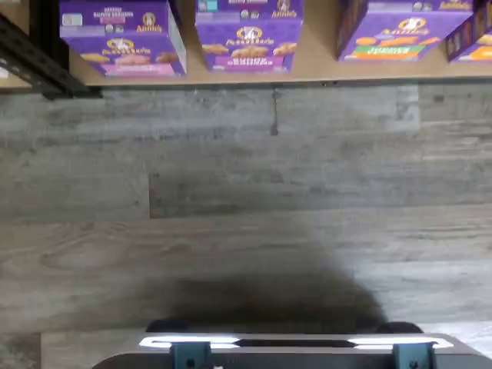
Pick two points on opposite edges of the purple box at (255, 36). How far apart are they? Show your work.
True size ≈ 13.6 cm
Edge pixels: (199, 36), (299, 36)
Size in the image = 299 - 199 = 100 px
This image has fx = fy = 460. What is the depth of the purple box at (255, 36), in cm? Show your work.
Distance = focal length * true size / size in the image = 460 * 13.6 / 100 = 62.6 cm
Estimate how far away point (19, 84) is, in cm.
78.8
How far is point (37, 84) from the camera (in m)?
0.777
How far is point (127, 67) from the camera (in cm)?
71.6
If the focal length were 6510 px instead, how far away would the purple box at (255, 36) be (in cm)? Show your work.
Distance = focal length * true size / size in the image = 6510 * 13.6 / 100 = 885.4 cm
